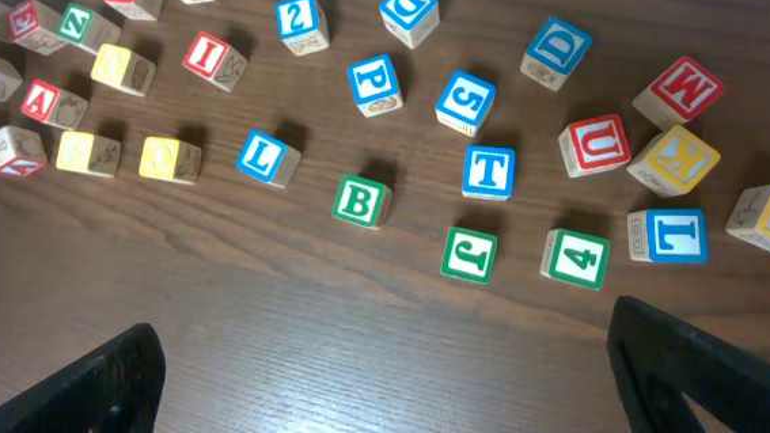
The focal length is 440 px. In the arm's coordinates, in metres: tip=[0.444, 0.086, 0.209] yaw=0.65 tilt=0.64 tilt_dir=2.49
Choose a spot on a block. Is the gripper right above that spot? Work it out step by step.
Block: pixel (678, 159)
Going straight down, the gripper lands at: (430, 293)
Gap right in the picture ≈ 0.147 m
Gap up in the picture ≈ 0.081 m
Picture right, in the arm's axes = (cos(yaw), sin(yaw)) = (cos(0.65), sin(0.65)) = (0.796, 0.605)
Picture up, in the arm's axes = (-sin(yaw), cos(yaw)) = (-0.605, 0.796)
Move = gap right × picture right + gap up × picture up = 0.147 × (0.796, 0.605) + 0.081 × (-0.605, 0.796) = (0.068, 0.153) m
Target = tip + move = (0.444, 0.086) + (0.068, 0.153) = (0.512, 0.239) m
Length of the move = √(0.068² + 0.153²) = 0.167 m
Lined up (within 0.02 m)? 0.167 ≥ 0.02, so no
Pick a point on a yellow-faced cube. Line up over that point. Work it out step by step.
Yellow-faced cube: pixel (171, 156)
Going straight down, the gripper lands at: (430, 293)
Gap right in the picture ≈ -0.185 m
Gap up in the picture ≈ 0.095 m
Picture right, in the arm's axes = (cos(yaw), sin(yaw)) = (cos(0.65), sin(0.65)) = (0.796, 0.605)
Picture up, in the arm's axes = (-sin(yaw), cos(yaw)) = (-0.605, 0.796)
Move = gap right × picture right + gap up × picture up = -0.185 × (0.796, 0.605) + 0.095 × (-0.605, 0.796) = (-0.205, -0.036) m
Target = tip + move = (0.444, 0.086) + (-0.205, -0.036) = (0.239, 0.050) m
Length of the move = √((-0.205)² + (-0.036)²) = 0.208 m
Lined up before moving (within 0.02 m)? 0.208 ≥ 0.02, so no
